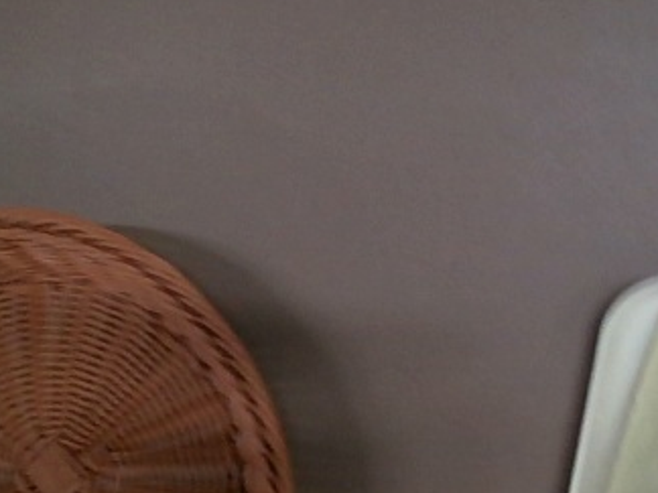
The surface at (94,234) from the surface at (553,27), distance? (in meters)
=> 0.246 meters.
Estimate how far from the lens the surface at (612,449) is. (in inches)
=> 15.5 inches.
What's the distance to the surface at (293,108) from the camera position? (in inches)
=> 16.6 inches.
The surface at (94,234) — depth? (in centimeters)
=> 38.9 centimeters.
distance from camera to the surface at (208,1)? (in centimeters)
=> 42.8 centimeters.
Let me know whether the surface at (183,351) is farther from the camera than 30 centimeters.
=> Yep.
